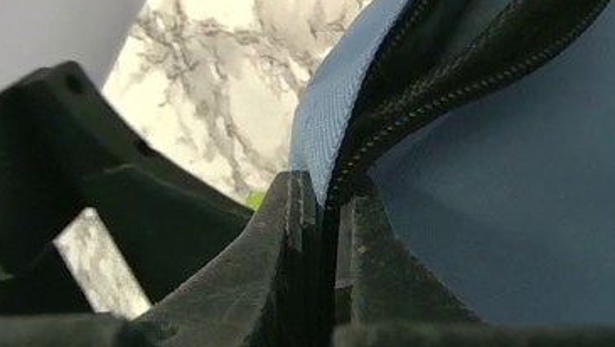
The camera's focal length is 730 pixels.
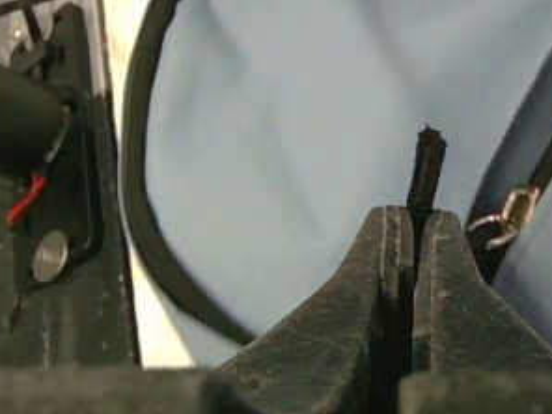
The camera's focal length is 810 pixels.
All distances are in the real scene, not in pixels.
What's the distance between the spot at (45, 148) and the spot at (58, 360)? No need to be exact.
~13 centimeters

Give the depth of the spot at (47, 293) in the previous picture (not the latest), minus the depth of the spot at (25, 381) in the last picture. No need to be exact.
22 centimeters

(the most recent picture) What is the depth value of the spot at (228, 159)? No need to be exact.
~28 centimeters

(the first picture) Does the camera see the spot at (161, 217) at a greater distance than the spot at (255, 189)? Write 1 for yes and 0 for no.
0

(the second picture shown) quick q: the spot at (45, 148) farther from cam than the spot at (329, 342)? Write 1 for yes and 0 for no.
1

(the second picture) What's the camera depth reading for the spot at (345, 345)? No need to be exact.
~9 centimeters

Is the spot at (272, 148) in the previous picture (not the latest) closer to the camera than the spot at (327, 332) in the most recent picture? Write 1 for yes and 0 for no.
0

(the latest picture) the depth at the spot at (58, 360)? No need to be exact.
~49 centimeters

